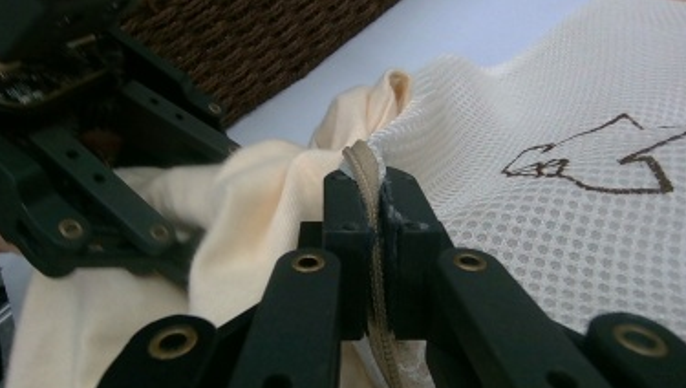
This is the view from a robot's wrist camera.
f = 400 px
Input: the surface at <535, 75> further than 10 cm from cam
Reply YES or NO.
Output: YES
Input: Taking the surface at <390, 215> as the reference, how far behind it is the surface at <644, 101> in depth (cm)? Digits only.
Output: 15.3
Input: At what distance from the camera does the surface at <225, 83> appear (cm)? Digits only.
Output: 30.8
Input: Please report the distance between the lens and the surface at <271, 50>. Report lengths in cm. Digits only.
Output: 31.5
